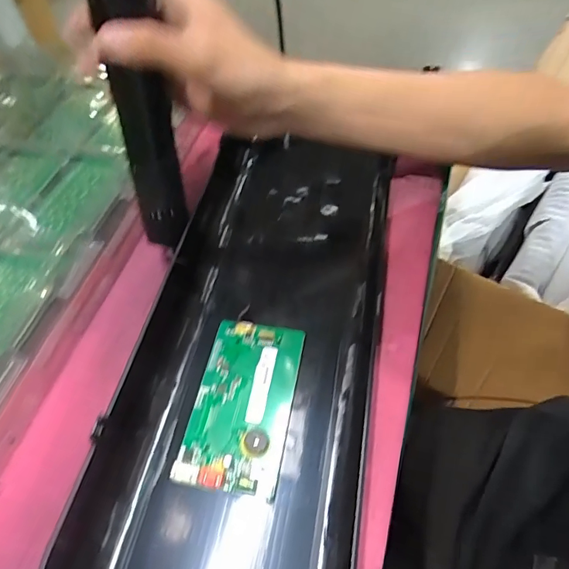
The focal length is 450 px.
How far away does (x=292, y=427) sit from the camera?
0.275 metres

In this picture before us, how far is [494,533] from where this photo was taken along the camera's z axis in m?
0.381

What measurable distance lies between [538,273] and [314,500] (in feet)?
1.885

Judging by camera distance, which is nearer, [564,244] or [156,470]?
[156,470]

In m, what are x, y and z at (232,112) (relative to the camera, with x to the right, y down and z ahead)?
(-0.035, -0.115, 0.299)

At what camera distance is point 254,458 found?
0.260 meters

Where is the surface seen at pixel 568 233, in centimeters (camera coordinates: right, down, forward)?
(44.9, -8.0, 71.0)

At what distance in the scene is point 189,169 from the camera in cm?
43.9

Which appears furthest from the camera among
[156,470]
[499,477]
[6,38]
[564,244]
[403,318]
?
[564,244]

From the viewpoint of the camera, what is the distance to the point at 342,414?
10.89 inches

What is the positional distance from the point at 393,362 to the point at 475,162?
178 mm

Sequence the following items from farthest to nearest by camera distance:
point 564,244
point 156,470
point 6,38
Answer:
1. point 564,244
2. point 6,38
3. point 156,470

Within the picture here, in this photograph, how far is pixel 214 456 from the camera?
0.863 feet

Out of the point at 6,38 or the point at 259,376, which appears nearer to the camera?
the point at 259,376

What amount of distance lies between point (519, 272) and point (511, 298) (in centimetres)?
12.0

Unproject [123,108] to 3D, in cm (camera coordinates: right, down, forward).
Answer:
(-10.4, -11.4, 28.9)

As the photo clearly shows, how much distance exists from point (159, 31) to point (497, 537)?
0.452 m

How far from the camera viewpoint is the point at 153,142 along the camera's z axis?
0.302 m

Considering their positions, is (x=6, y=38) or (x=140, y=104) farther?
(x=6, y=38)

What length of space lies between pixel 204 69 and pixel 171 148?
67mm

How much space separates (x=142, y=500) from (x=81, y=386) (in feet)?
0.306

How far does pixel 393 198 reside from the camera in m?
0.388

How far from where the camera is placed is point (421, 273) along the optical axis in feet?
1.112
